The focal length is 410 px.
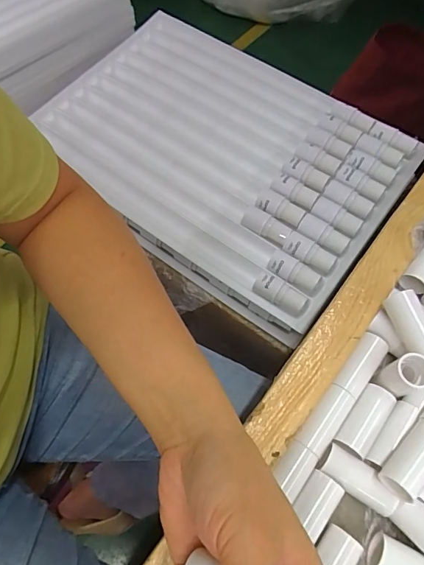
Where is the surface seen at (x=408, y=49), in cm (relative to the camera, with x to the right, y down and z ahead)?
(33.1, -39.5, 71.4)

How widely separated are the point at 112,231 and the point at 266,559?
21.5cm

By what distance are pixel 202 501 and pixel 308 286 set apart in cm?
30.1

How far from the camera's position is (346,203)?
1.597 ft

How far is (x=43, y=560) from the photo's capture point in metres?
0.360

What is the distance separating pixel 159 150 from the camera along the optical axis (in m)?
0.528

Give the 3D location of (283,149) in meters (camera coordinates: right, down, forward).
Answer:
(0.090, -0.171, 0.531)

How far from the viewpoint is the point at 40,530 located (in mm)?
383

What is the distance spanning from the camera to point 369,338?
28.8 cm

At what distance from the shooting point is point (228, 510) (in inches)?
7.02

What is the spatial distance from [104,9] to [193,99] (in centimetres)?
33.7

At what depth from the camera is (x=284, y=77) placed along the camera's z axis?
0.591 meters

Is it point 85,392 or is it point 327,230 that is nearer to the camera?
point 85,392

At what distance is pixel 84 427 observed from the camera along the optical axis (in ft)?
1.322

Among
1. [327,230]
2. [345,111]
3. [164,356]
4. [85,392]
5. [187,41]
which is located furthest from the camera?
[187,41]

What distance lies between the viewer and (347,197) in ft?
1.609

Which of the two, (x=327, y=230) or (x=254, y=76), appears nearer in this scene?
(x=327, y=230)

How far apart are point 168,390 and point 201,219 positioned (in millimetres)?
290

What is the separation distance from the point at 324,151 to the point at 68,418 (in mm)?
426

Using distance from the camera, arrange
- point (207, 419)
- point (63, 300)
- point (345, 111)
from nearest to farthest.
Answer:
point (207, 419) < point (63, 300) < point (345, 111)

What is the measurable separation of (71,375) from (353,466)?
0.264 meters

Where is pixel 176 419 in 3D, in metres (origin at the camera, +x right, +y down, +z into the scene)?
(-0.021, 0.076, 0.228)

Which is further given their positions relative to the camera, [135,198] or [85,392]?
[135,198]
